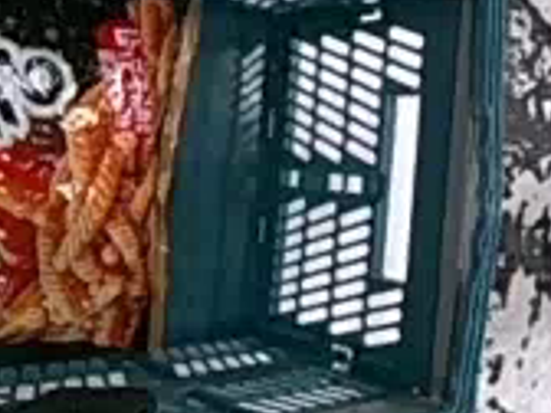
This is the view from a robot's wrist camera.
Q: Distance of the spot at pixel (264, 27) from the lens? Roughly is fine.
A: 0.41 meters
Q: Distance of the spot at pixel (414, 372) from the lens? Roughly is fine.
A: 0.32 meters
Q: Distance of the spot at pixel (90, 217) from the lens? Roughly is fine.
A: 0.32 meters
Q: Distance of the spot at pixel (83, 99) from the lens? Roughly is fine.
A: 0.31 meters
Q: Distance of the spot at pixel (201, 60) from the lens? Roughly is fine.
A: 0.39 meters
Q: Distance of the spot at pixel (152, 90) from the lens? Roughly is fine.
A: 0.33 meters
